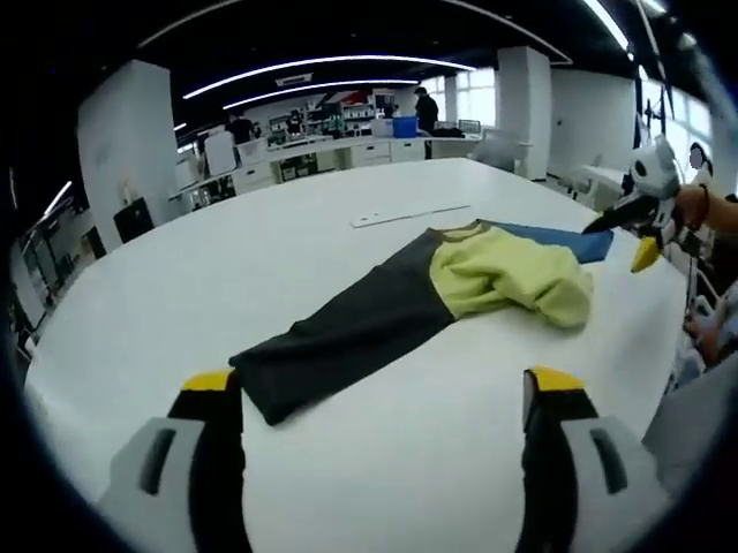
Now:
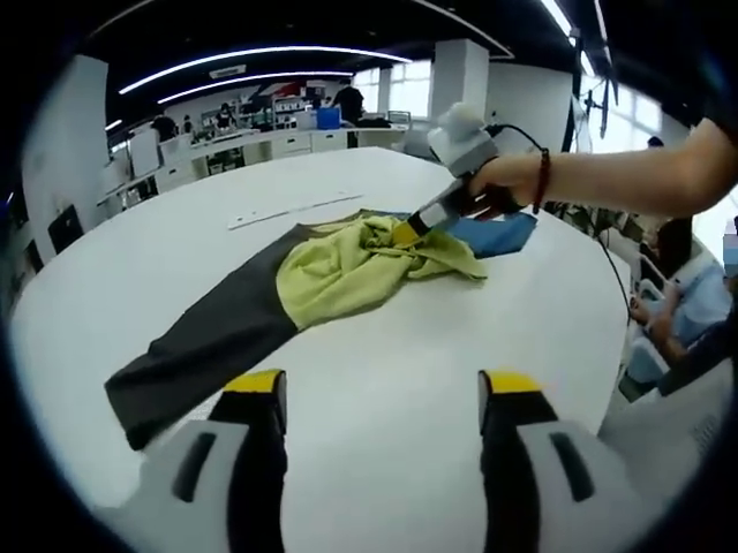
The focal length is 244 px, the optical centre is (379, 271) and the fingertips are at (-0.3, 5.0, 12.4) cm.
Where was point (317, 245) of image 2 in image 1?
[458, 249]
